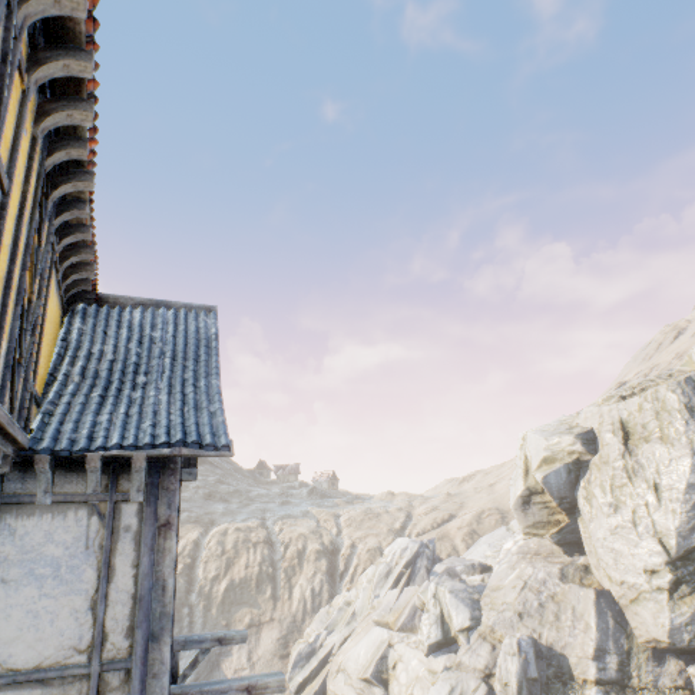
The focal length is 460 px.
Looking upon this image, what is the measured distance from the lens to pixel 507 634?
98.1ft

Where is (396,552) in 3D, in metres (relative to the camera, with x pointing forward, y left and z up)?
(43.36, -4.45, -19.69)

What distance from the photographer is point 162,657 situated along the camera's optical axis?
16.3ft

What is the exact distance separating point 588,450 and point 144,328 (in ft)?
110

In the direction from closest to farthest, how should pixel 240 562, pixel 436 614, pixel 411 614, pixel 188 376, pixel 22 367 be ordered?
pixel 22 367
pixel 188 376
pixel 436 614
pixel 411 614
pixel 240 562

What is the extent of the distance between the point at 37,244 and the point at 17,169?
4.00 feet

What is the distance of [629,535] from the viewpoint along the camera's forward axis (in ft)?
90.0

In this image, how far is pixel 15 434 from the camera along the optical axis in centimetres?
391

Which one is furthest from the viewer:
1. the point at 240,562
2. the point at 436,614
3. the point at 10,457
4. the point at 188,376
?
the point at 240,562

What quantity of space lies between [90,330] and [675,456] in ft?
99.4

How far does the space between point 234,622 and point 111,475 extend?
4592 cm

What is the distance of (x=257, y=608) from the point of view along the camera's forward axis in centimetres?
4483

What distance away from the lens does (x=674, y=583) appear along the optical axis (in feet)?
80.8

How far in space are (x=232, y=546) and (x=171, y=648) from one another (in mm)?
55453

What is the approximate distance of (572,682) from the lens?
84.1 ft

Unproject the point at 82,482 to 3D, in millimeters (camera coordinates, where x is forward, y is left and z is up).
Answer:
(5186, 3203, -1629)

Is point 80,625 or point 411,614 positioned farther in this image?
point 411,614

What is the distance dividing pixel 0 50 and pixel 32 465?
425 centimetres

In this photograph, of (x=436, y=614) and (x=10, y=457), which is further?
(x=436, y=614)

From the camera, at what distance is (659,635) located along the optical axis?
80.7 feet

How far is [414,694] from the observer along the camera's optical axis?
30007 millimetres

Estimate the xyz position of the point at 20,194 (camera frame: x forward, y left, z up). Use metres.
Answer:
(3.56, 2.65, 1.23)

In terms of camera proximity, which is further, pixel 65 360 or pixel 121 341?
pixel 121 341
